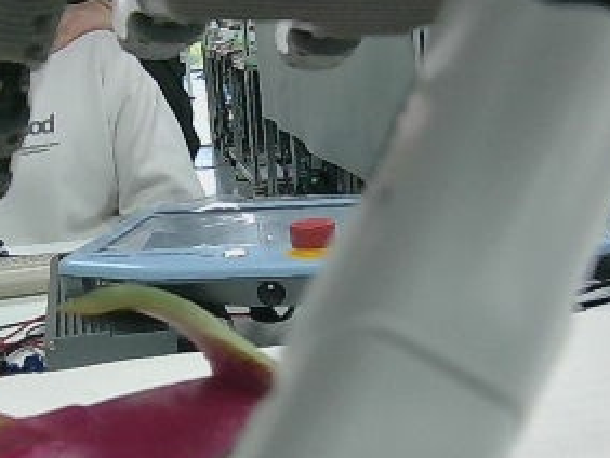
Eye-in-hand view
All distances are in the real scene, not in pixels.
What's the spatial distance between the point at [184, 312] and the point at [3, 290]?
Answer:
Approximately 78.9 cm.
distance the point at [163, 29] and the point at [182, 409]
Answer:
That's roughly 7.3 cm.
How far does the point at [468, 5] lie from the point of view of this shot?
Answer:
It's about 8.2 cm away.
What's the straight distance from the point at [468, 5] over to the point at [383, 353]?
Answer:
Roughly 2.9 cm.
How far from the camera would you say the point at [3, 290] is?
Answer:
I'd estimate 94.0 cm.
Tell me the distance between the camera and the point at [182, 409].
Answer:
I'd estimate 19.5 cm.
